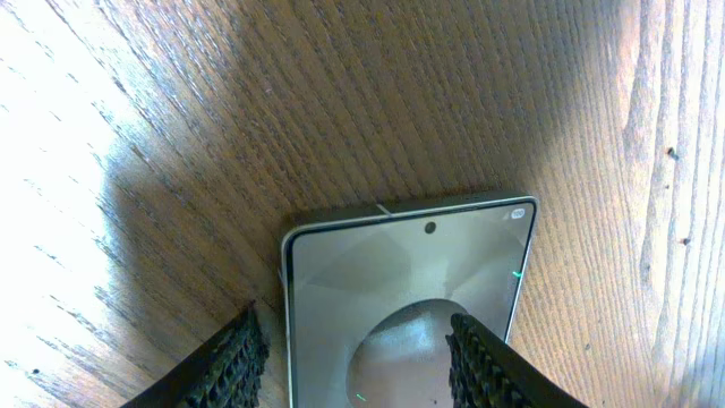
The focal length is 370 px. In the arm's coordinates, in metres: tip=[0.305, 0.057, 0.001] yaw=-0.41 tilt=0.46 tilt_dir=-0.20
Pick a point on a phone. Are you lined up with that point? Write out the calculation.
Phone: at (378, 258)
Where the gripper would land: (346, 312)
Error right in the picture ≈ 0.010 m
Error up in the picture ≈ 0.015 m
Picture right, in the arm's axes = (cos(yaw), sin(yaw)) = (cos(-0.41), sin(-0.41)) = (0.917, -0.399)
Picture up, in the arm's axes = (-sin(yaw), cos(yaw)) = (0.399, 0.917)
Move = error right × picture right + error up × picture up = 0.010 × (0.917, -0.399) + 0.015 × (0.399, 0.917) = (0.015, 0.010) m
Target = tip + move = (0.305, 0.057) + (0.015, 0.010) = (0.320, 0.067) m
Distance to move = √(0.015² + 0.010²) = 0.018 m
Lined up (within 0.02 m)? 0.018 < 0.02, so yes
